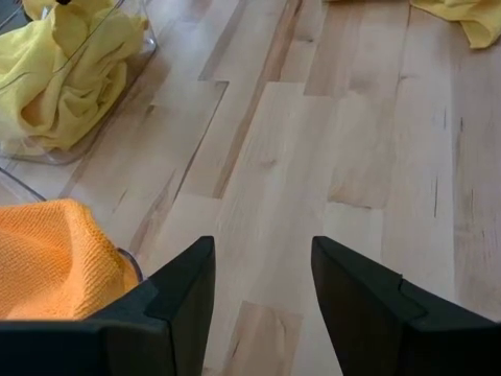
Q: If the cloth @ [46, 77] were slid sideways to the farther side edge of the photo, which edge would it reach, right or left?
A) left
B) right
A: B)
Q: After a top-bottom mirror of this image, would the part of the yellow fabric @ [482, 16] sit in the right or left half?
A) left
B) right
A: B)
